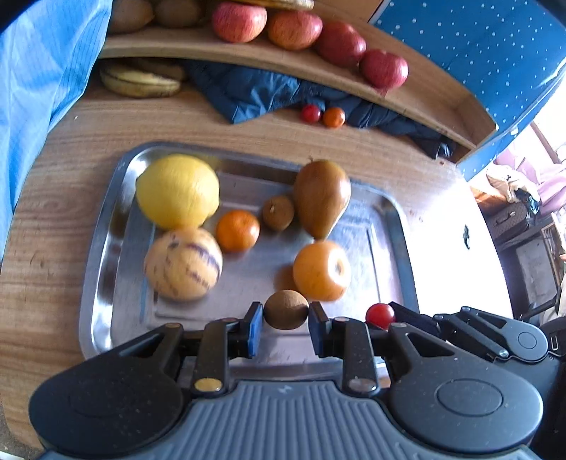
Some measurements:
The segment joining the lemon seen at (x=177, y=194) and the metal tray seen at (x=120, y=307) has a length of 3.6 inches.
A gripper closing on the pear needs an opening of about 2.0 inches.
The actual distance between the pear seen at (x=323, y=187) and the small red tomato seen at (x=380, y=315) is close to 4.5 inches.
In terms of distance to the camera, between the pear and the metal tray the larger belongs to the pear.
